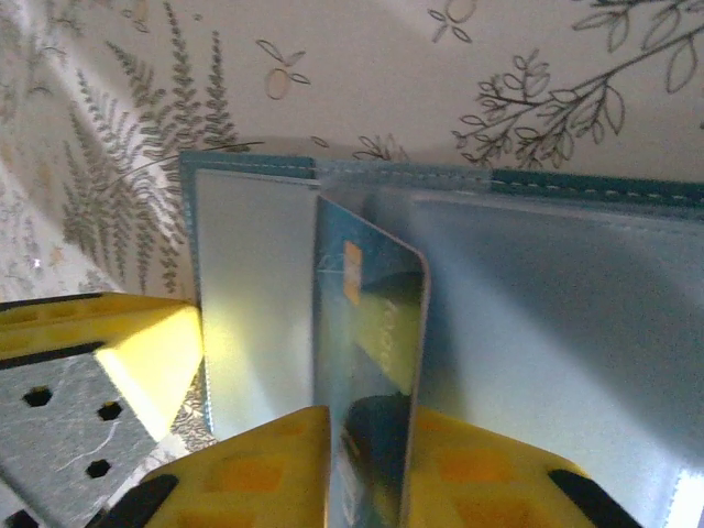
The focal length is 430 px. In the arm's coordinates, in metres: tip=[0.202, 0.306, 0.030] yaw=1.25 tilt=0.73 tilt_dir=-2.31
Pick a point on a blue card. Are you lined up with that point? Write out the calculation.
Blue card: pixel (369, 309)
Where the gripper would land if lowered straight down: (360, 427)
Offset right in the image ≈ 0.004 m
Offset up in the image ≈ 0.028 m
Image right, in the arm's axes = (cos(yaw), sin(yaw)) = (cos(1.25), sin(1.25)) = (0.315, 0.949)
Image up, in the arm's axes = (-sin(yaw), cos(yaw)) = (-0.949, 0.315)
Move = offset right × image right + offset up × image up = 0.004 × (0.315, 0.949) + 0.028 × (-0.949, 0.315) = (-0.025, 0.013) m
Target = tip + move = (0.202, 0.306) + (-0.025, 0.013) = (0.177, 0.319) m
Length of the move = √((-0.025)² + 0.013²) = 0.028 m
Lined up (within 0.02 m)? 0.028 ≥ 0.02, so no
